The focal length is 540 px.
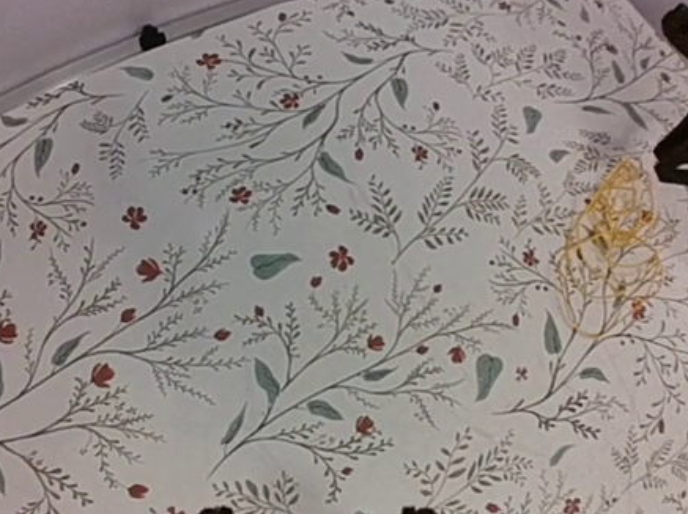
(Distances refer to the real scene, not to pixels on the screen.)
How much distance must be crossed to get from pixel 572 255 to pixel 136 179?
328 mm

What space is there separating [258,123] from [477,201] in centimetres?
17.3

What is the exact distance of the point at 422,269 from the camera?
365 mm

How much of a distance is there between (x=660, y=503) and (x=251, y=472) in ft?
0.998

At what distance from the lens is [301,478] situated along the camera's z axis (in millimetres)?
302

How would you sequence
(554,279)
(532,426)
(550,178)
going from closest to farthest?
(532,426), (554,279), (550,178)

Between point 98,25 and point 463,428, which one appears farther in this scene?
point 98,25

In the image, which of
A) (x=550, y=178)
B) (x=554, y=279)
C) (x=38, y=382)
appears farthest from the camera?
(x=550, y=178)

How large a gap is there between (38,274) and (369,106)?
0.895 ft

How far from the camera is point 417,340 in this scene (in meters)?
0.346

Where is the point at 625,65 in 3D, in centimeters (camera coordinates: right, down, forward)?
(30.0, -20.2, 49.2)

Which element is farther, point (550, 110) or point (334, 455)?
point (550, 110)

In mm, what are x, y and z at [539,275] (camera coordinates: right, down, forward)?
(144, 14, 379)

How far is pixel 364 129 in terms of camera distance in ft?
1.308

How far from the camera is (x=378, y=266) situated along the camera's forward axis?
0.360m

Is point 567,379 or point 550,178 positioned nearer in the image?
point 567,379

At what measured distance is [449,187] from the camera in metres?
0.393

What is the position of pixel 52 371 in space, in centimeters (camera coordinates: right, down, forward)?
(-18.2, 7.2, 29.7)

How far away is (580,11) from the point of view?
51.0 cm

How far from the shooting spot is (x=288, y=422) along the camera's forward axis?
31.3cm

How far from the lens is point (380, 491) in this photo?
12.08 inches

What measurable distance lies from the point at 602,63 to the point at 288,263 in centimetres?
38.7

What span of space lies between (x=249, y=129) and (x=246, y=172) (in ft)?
0.119
